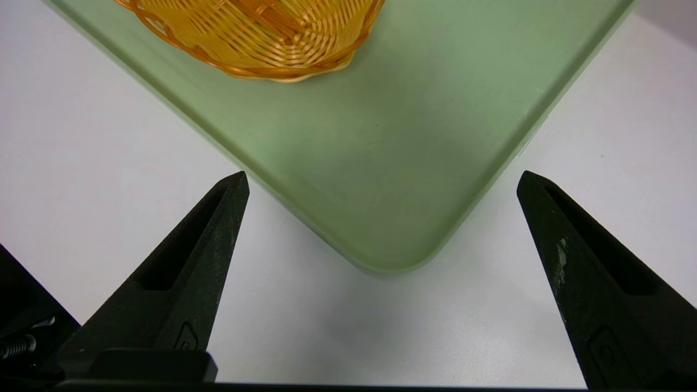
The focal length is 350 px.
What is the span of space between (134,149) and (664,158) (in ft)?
1.067

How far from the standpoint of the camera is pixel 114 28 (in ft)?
0.794

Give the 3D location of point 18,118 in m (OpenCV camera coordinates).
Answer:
(-0.229, -0.055, 0.241)

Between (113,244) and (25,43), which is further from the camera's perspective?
(25,43)

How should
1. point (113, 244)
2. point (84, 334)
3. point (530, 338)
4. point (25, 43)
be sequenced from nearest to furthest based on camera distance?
1. point (84, 334)
2. point (530, 338)
3. point (113, 244)
4. point (25, 43)

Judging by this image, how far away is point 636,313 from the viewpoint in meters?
0.063

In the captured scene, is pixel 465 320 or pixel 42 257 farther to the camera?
pixel 42 257

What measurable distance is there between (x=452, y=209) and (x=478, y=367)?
0.294 feet

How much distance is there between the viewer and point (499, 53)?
21.8 cm

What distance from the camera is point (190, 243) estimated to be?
8.9 cm

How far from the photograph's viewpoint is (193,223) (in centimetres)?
9.3

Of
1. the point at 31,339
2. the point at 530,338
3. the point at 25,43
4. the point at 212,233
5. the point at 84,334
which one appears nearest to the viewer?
the point at 84,334

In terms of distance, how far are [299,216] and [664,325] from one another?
0.567 ft

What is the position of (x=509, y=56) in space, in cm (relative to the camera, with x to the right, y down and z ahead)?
(9.8, -8.7, 21.7)

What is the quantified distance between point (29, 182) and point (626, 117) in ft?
1.249

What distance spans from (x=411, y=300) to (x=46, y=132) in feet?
0.872

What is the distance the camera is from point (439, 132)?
0.214 metres

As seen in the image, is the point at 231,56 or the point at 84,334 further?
the point at 231,56

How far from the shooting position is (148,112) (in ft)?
0.763

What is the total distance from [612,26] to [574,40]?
0.91 inches

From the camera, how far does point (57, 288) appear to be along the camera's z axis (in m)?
0.222

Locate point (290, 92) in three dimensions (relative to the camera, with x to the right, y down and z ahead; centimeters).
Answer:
(-3.9, -6.8, 22.5)

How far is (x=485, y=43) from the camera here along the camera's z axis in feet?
0.719
